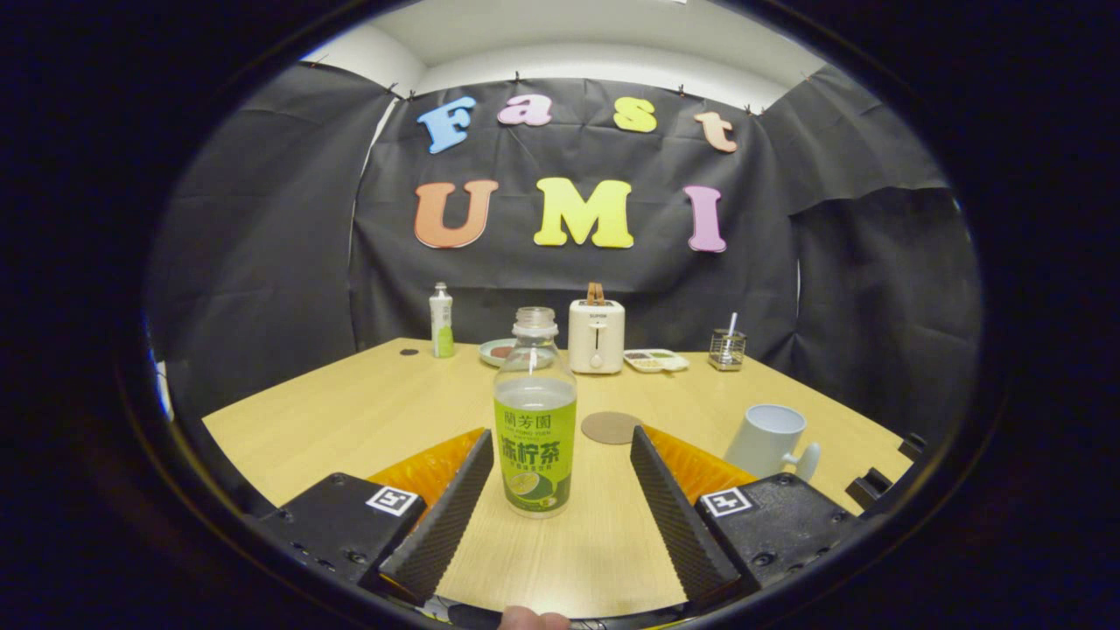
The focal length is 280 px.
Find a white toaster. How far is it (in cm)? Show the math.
Position in the image: (597, 322)
Edges: (568, 335), (624, 337)
Size in the image = sqrt((624 - 568)^2 + (337 - 335)^2) = 56 px
True size: about 12.2 cm
Depth = focal length * true size / size in the image = 280 * 12.2 / 56 = 61.0 cm
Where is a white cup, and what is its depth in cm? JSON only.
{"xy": [748, 453], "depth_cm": 19.9}
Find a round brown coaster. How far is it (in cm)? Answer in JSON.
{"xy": [608, 425], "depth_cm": 37.0}
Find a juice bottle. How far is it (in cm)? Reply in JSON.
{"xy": [535, 381], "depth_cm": 17.0}
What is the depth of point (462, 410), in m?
0.388
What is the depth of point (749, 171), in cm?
85.3
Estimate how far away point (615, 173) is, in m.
0.894
